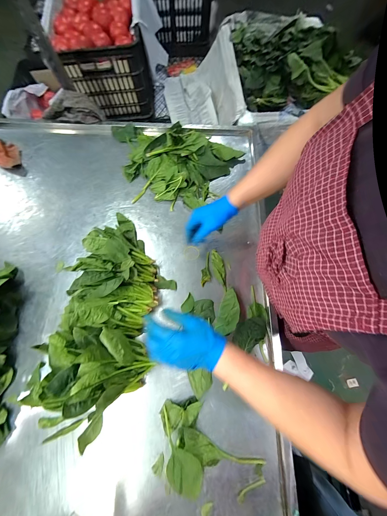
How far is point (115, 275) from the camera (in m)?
0.464
